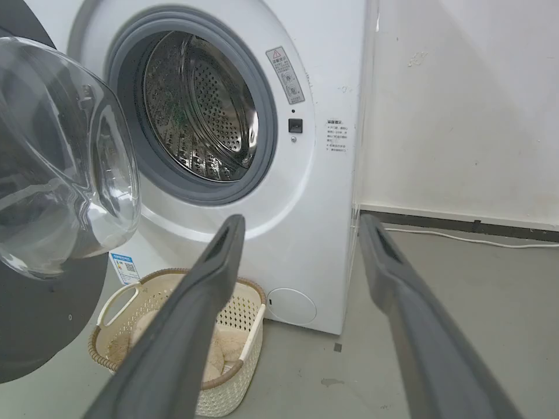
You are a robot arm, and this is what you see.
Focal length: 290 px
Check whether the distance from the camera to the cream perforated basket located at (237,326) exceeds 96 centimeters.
no

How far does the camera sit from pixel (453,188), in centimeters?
92.0 centimeters

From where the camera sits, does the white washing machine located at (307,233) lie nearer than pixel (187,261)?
yes

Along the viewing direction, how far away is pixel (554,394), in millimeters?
504 millimeters

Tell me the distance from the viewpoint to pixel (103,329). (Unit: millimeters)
548 millimeters

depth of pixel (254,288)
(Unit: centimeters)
60.8 centimeters

